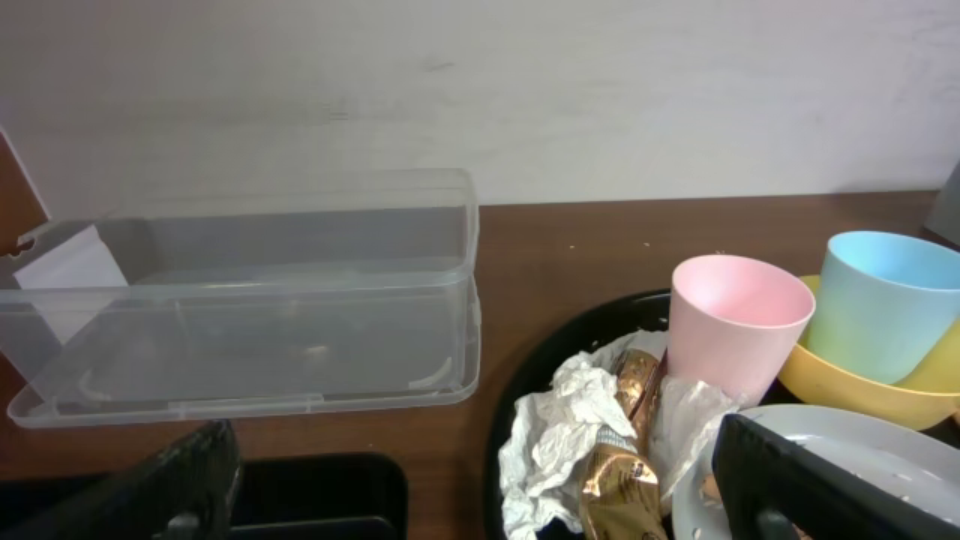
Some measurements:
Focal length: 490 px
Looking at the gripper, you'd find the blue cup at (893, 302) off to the right in this shot.
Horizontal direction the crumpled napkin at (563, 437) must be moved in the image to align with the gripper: left.
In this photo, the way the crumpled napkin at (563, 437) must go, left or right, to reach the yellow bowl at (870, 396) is right.
